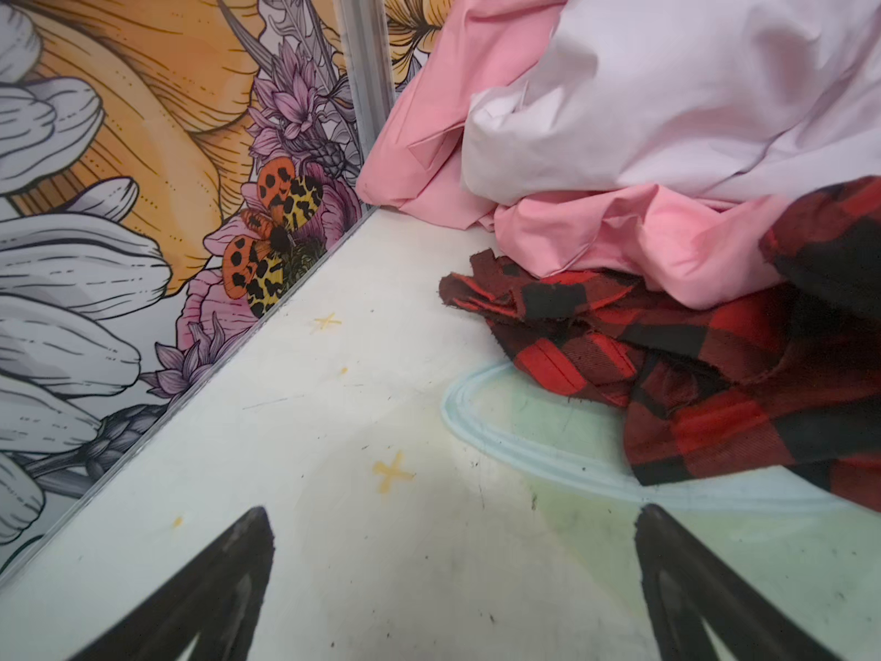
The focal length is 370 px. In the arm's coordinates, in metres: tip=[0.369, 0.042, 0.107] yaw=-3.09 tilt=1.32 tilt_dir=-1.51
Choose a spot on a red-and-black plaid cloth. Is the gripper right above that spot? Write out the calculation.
Red-and-black plaid cloth: at (834, 377)
Where the gripper would land: (464, 630)
Error right in the picture ≈ 0.153 m
Error up in the picture ≈ 0.058 m
Picture right, in the arm's axes = (cos(yaw), sin(yaw)) = (cos(-3.09), sin(-3.09)) = (-0.999, -0.052)
Picture up, in the arm's axes = (-sin(yaw), cos(yaw)) = (0.052, -0.999)
Move = error right × picture right + error up × picture up = 0.153 × (-0.999, -0.052) + 0.058 × (0.052, -0.999) = (-0.150, -0.066) m
New position = tip + move = (0.369, 0.042) + (-0.150, -0.066) = (0.219, -0.024) m
Length of the move = √((-0.150)² + (-0.066)²) = 0.164 m
Lined up (within 0.02 m)? 0.164 ≥ 0.02, so no
